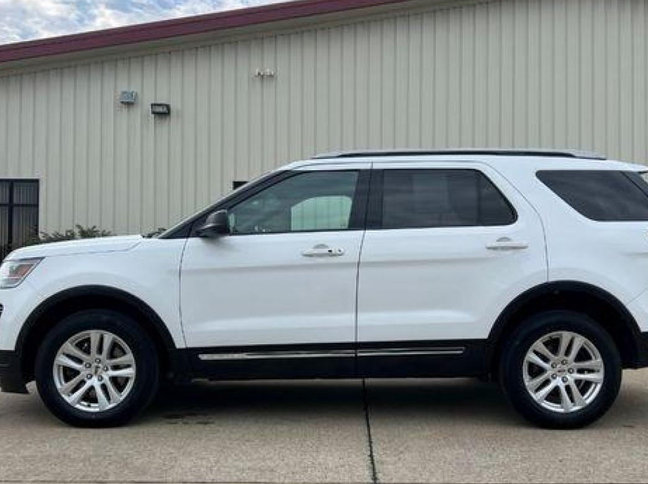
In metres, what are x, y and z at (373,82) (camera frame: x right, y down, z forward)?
(1.03, -3.27, 15.41)

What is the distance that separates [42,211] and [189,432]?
11910 millimetres

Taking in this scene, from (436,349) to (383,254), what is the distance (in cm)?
75

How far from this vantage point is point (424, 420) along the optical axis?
18.0 ft

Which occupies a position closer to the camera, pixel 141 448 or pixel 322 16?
pixel 141 448

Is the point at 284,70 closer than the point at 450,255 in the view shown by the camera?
No

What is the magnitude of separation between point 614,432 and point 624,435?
0.07 m

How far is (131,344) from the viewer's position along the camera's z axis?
204 inches

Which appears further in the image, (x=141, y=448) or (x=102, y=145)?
(x=102, y=145)

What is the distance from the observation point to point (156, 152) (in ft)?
51.5

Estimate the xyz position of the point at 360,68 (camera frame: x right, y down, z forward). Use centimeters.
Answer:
(75, -359, 1546)

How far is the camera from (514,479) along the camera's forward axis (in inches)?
163

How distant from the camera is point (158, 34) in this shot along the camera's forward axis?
1518 cm

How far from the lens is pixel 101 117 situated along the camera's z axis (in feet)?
51.8

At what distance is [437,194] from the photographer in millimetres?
5344

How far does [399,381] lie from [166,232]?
2.83 m

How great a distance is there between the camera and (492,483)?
407 centimetres

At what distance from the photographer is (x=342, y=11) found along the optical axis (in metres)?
15.0

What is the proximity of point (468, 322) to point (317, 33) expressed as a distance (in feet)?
37.9

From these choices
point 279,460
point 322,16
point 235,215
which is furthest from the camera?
point 322,16

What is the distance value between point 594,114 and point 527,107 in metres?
1.38

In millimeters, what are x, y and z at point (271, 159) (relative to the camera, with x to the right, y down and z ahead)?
(-1097, -1705, 15587)

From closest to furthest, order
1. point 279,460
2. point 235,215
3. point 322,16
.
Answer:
point 279,460 → point 235,215 → point 322,16
